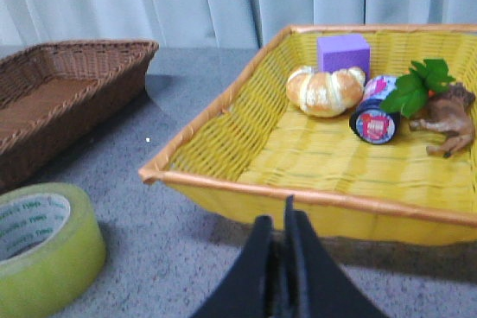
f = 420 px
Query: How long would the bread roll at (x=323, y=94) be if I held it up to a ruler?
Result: 9.2 cm
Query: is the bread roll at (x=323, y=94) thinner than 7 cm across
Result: Yes
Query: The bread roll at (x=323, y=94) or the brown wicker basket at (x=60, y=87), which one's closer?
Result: The bread roll
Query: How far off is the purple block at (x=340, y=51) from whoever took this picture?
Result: 53.0 cm
